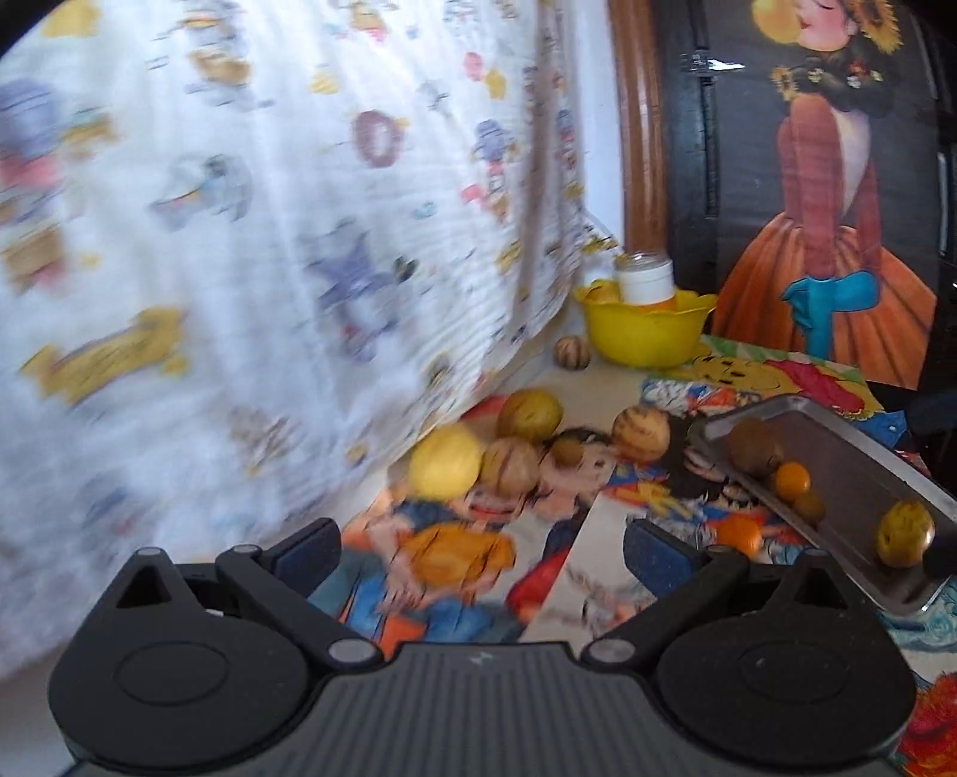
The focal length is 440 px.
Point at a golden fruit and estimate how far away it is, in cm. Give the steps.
Pixel: (530, 413)
Opposite edges: (500, 409), (560, 421)
Size in pixels = sqrt((560 - 500)**2 + (421 - 409)**2) = 61 px
Real size ~ 5.8 cm
Distance = focal length * real size / size in pixels = 440 * 5.8 / 61 = 41.8 cm
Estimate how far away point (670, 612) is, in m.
0.069
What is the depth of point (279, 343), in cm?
18.2
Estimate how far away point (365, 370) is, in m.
0.227
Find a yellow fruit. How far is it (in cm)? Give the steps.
Pixel: (447, 459)
Opposite edges: (440, 500), (450, 424)
Size in pixels = sqrt((450 - 440)**2 + (500 - 424)**2) = 77 px
Real size ~ 5.9 cm
Distance = focal length * real size / size in pixels = 440 * 5.9 / 77 = 33.7 cm
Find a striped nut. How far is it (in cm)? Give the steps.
Pixel: (509, 462)
Opposite edges: (505, 498), (516, 437)
Size in pixels = sqrt((516 - 505)**2 + (498 - 437)**2) = 62 px
Real size ~ 4.8 cm
Distance = focal length * real size / size in pixels = 440 * 4.8 / 62 = 34.1 cm
